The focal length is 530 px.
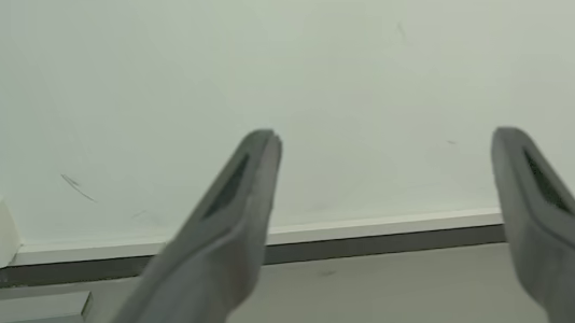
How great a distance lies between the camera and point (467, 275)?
0.796 m

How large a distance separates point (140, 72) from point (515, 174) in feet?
2.202

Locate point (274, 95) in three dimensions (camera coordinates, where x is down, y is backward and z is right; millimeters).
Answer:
(-90, -718, -16)

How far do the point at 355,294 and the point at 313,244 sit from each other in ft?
0.337

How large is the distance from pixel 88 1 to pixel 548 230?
2.235 ft

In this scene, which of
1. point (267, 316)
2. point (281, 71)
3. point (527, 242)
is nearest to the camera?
point (527, 242)

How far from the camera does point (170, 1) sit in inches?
25.86

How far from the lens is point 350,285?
81.2 centimetres

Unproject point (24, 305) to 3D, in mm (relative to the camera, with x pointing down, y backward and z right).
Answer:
(183, -753, -335)

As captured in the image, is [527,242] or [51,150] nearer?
[527,242]

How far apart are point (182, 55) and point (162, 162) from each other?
0.166 meters

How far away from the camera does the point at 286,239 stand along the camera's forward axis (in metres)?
0.827

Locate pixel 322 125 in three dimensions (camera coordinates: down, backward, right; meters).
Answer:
(-0.051, -0.738, 0.051)

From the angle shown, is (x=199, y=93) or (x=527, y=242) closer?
(x=527, y=242)

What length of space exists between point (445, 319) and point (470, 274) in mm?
97

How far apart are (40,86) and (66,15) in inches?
4.22

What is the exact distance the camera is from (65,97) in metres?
0.731

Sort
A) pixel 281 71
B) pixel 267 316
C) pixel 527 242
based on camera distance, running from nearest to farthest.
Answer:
pixel 527 242 < pixel 281 71 < pixel 267 316

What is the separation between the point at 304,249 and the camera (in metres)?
0.852

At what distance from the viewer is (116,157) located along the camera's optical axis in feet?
2.552

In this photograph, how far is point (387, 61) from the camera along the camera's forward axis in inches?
26.94

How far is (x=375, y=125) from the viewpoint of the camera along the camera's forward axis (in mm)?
735

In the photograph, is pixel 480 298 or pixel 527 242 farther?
pixel 480 298
